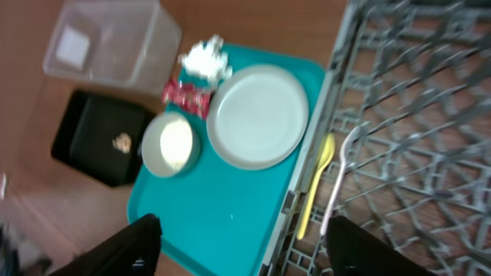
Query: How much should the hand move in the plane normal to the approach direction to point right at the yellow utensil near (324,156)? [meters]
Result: Shift 0.115 meters to the right and 0.103 meters down.
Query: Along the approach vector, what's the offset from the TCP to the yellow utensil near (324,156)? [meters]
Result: I'd say 0.242 meters.
